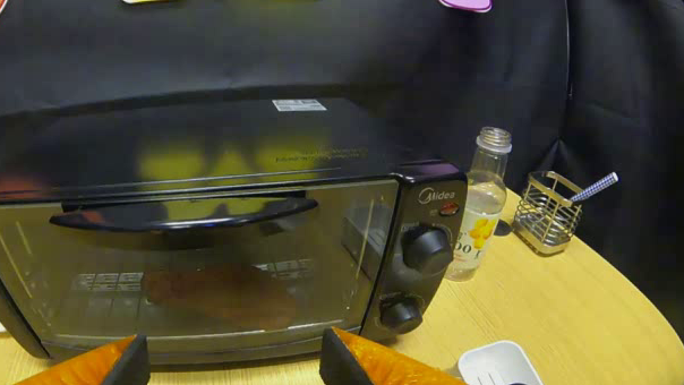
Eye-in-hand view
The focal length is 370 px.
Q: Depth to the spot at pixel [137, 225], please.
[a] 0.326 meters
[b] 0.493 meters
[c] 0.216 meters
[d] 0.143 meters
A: d
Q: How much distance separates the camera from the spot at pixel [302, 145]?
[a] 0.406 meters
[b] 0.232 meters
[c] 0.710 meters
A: b
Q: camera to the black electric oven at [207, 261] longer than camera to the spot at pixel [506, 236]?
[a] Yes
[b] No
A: b
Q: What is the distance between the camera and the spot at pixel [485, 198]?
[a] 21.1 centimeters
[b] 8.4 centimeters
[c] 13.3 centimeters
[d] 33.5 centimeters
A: d
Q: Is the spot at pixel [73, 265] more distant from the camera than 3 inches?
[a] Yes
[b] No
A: a
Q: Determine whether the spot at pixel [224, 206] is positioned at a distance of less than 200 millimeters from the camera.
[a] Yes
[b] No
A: a
